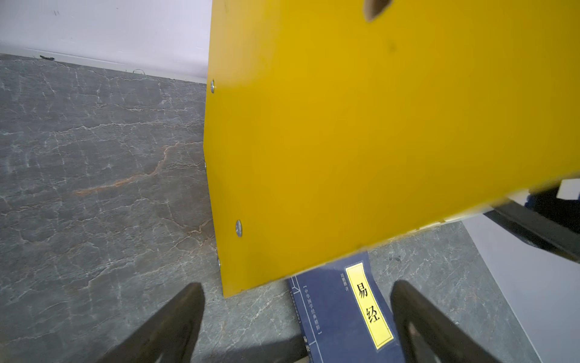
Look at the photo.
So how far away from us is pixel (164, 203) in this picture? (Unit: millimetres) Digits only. 256
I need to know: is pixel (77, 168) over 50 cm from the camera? No.
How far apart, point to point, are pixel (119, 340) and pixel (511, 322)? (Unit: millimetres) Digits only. 648
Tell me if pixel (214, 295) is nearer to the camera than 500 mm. Yes.
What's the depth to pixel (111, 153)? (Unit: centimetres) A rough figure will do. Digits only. 26
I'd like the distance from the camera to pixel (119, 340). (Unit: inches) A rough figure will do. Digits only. 7
